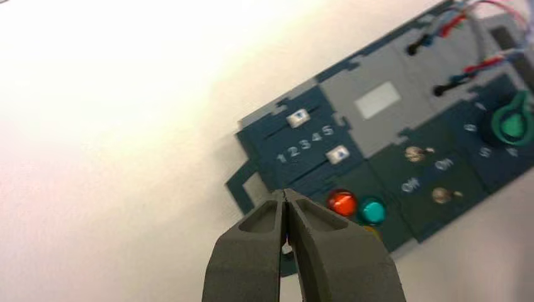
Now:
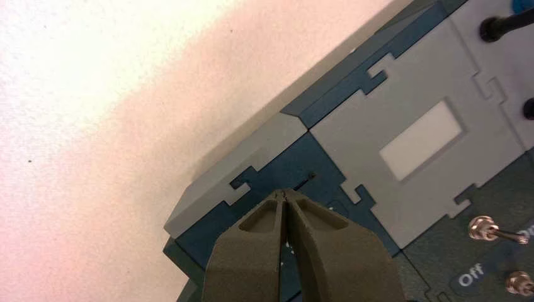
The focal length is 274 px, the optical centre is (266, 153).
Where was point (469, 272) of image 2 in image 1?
[407, 182]
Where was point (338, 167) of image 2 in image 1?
[331, 105]
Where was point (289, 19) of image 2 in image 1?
[314, 50]
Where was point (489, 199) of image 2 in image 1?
[418, 138]
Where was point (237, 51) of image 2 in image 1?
[282, 63]
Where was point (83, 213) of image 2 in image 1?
[174, 142]
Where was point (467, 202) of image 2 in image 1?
[406, 137]
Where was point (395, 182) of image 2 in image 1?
[363, 119]
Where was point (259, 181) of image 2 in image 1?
[290, 105]
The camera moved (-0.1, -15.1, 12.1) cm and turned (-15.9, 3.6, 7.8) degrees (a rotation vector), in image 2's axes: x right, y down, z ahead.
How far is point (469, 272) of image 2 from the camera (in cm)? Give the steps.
Match in image 1: (407, 182)
Lens distortion: small
Corrected for the turn = (407, 182) rotated by (15.9, -3.6, -7.8) degrees = (386, 88)
Disparity in y = 88 - 272 = -184 px
Pixels from centre = 88 - 153 = -65 px
Depth = (focal length · move down - pixels from centre · move ahead) / disparity = (274 · (-15.1) - (-65) · 12.1) / (-184) = (-4137.4 - (-786.5)) / (-184) = -3350.9 / (-184) = 18.2 cm
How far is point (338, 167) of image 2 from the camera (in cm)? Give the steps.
Match in image 1: (331, 105)
Lens distortion: small
Corrected for the turn = (331, 105) rotated by (15.9, -3.6, -7.8) degrees = (305, 13)
Disparity in y = 13 - 167 = -154 px
Pixels from centre = 13 - 153 = -140 px
Depth = (focal length · move down - pixels from centre · move ahead) / disparity = (274 · (-15.1) - (-140) · 12.1) / (-154) = (-4137.4 - (-1694)) / (-154) = -2443.4 / (-154) = 15.9 cm
